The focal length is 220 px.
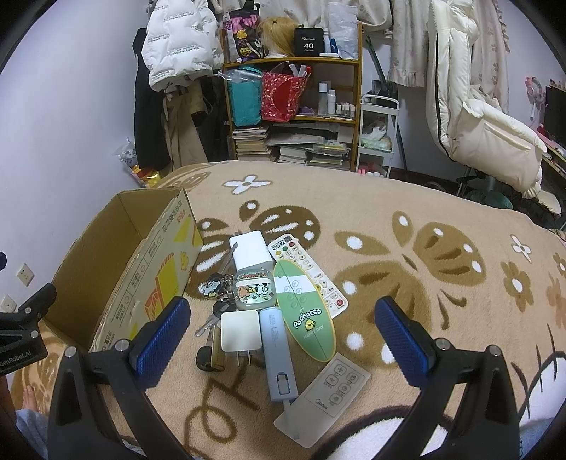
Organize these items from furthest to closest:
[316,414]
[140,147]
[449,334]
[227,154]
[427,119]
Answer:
[227,154] > [140,147] > [427,119] > [449,334] > [316,414]

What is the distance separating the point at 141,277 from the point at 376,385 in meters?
0.28

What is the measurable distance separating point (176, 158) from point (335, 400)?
1277 millimetres

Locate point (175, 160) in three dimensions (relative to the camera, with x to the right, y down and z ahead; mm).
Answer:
(-614, -423, 1086)

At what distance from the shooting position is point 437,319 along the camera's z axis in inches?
8.91

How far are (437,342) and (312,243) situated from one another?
284 millimetres

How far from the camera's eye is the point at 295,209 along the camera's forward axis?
1.330 feet

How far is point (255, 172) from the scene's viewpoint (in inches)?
21.27

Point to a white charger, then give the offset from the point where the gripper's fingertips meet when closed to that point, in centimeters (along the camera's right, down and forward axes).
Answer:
[240,331], offset (-5.0, 7.2, 9.7)

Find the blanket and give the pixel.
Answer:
(407, 255)

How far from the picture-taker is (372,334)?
9.02 inches

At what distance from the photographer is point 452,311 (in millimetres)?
229

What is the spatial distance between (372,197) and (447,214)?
0.19 metres

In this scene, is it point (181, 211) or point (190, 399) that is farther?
point (181, 211)

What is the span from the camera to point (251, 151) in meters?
1.16

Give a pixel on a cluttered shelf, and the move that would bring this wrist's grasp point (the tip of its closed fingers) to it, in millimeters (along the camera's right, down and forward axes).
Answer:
(294,96), offset (51, -687, 748)

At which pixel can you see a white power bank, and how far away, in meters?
(249,253), 0.308 meters

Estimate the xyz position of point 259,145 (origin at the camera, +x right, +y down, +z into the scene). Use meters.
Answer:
(-0.129, -0.489, 1.125)

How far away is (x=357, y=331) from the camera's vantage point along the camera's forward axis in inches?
9.29

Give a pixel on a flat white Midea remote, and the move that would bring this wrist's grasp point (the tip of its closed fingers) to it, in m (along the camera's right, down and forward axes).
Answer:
(325, 393), offset (0.043, 0.125, 0.047)

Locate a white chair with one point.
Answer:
[478,117]

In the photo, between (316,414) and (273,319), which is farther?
(273,319)

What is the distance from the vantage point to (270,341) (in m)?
0.22
